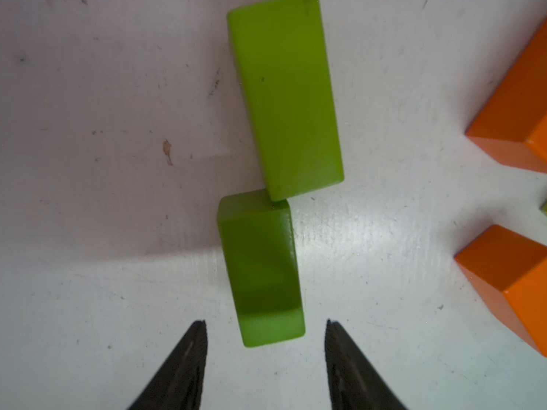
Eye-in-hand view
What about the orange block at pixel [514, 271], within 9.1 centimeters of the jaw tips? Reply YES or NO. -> NO
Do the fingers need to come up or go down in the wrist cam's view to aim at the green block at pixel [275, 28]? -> up
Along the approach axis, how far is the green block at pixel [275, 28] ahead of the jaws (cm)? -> 3.0
